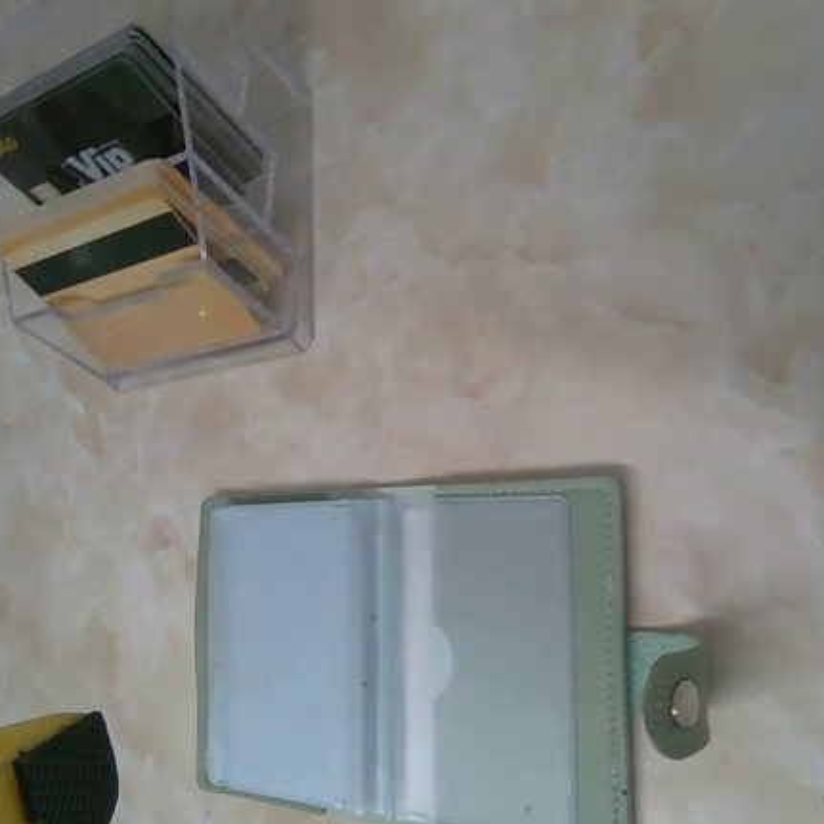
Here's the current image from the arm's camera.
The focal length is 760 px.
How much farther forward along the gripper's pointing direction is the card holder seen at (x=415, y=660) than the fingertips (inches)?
4 inches
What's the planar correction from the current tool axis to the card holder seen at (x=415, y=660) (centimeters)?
2 centimeters left; 8 centimeters down
